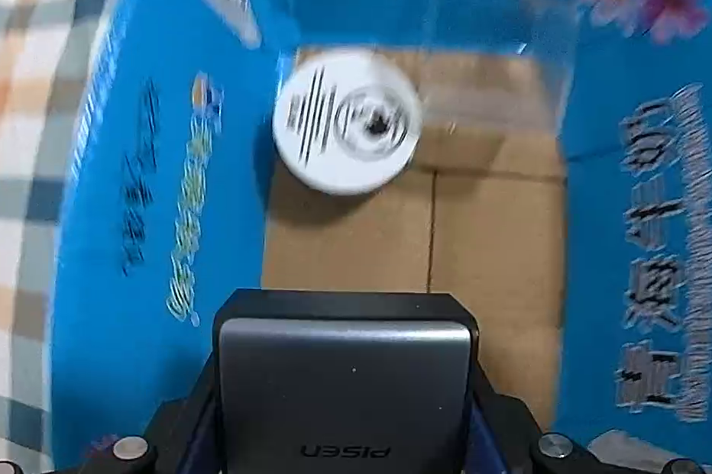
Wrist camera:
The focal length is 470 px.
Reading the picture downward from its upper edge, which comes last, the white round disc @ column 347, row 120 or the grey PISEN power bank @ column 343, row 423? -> The grey PISEN power bank
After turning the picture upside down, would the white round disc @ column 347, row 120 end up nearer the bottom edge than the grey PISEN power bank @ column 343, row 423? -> Yes
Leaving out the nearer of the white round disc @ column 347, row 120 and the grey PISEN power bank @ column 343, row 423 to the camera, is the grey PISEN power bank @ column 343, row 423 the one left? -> No
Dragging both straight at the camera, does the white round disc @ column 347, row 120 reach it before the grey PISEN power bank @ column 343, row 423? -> No
